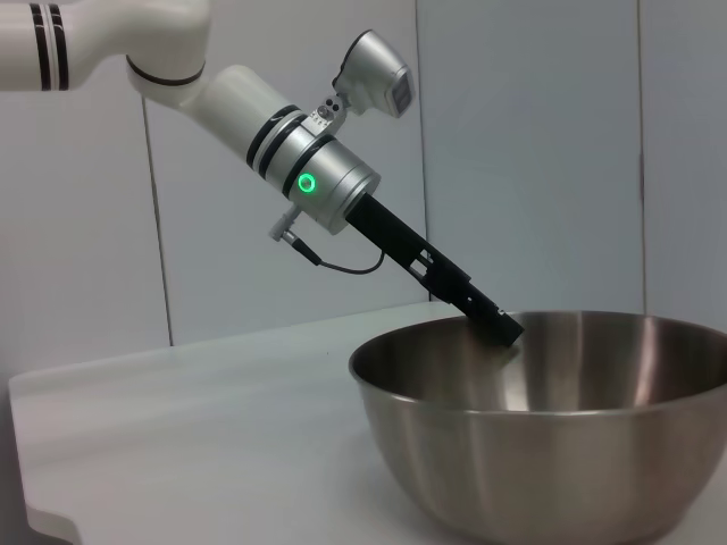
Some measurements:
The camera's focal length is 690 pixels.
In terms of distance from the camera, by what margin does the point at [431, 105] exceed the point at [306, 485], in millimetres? 566 mm
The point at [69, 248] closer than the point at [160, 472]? No
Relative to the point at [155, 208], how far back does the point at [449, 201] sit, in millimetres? 147 mm
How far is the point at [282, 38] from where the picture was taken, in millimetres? 926 mm
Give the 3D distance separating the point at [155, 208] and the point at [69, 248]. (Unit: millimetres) 110 mm
